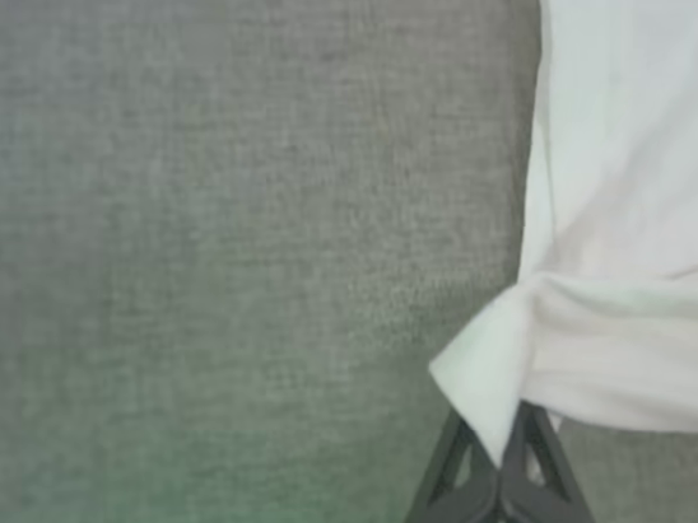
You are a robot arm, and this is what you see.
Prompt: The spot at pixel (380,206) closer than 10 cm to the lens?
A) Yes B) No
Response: B

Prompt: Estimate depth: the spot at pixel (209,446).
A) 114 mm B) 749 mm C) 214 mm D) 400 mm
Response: A

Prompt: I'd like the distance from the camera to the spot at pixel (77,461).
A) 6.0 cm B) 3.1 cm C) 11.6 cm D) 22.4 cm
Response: C

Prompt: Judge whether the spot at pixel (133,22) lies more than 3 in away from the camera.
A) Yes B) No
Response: A

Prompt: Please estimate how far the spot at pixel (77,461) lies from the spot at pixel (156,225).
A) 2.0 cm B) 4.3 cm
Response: B

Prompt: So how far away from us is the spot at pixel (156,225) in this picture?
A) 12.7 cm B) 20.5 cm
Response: A

